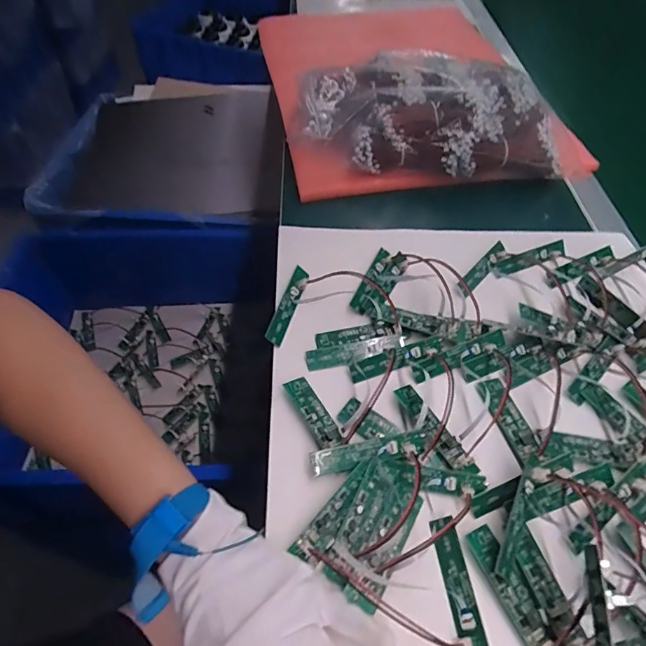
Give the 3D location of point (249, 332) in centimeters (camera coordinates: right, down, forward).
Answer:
(-13.7, 1.7, 83.6)

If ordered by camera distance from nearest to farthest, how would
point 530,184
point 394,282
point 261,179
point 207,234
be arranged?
1. point 394,282
2. point 530,184
3. point 207,234
4. point 261,179

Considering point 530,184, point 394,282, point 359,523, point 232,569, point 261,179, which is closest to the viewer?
point 232,569

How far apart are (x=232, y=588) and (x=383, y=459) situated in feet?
0.414

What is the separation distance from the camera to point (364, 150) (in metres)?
0.520

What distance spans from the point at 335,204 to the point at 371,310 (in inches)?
6.81

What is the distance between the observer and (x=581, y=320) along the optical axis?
408mm

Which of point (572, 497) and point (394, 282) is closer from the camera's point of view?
point (572, 497)

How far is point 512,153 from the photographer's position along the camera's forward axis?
0.535m

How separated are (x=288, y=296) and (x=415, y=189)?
0.235m

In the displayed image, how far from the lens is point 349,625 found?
26.4 cm

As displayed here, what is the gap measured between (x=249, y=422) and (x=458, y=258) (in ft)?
1.393

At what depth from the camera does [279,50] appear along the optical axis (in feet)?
2.702

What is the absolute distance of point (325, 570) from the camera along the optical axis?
285 millimetres

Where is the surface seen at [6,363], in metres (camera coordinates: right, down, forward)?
(-0.186, 0.024, 0.266)

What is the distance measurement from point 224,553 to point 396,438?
5.39 inches

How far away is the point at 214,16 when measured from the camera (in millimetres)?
1660

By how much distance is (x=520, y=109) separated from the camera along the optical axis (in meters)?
0.540

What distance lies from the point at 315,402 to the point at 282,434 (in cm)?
3.6

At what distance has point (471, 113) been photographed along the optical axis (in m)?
0.504

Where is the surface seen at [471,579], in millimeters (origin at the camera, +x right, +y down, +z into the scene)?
(93, 160, 282)

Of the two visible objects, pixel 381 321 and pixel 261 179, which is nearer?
pixel 381 321

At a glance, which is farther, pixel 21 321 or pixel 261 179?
pixel 261 179
